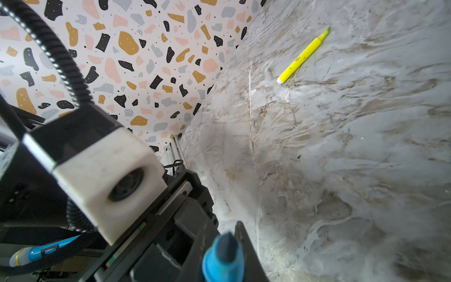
**Suppose a person claims the blue pen located at (223, 263) is closer to the lens than the yellow pen located at (302, 57). Is that person right or wrong? Format: JSON**
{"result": "right"}

**If I crop a thin strip at a time from the right side, which of the yellow pen located at (302, 57) or the blue pen located at (223, 263) stays in the picture longer? Format: JSON**
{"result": "the blue pen"}

**If the image were cropped to keep only x < width / 2, would the yellow pen located at (302, 57) be cut out? Format: JSON**
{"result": "yes"}

